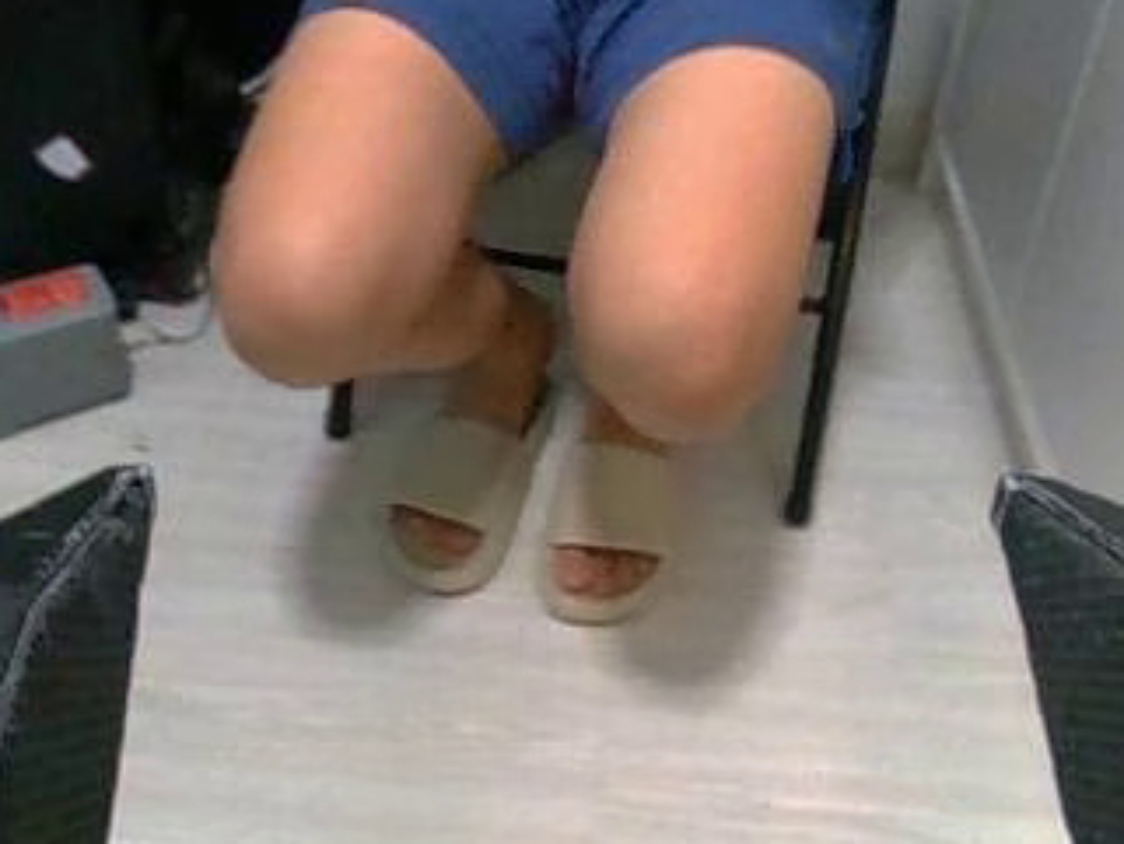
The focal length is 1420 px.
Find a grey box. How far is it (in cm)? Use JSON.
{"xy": [22, 351], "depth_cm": 122.5}
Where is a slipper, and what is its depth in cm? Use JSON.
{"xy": [614, 492], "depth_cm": 113.0}
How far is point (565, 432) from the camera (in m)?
1.284
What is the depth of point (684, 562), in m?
1.169
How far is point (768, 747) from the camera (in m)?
1.029
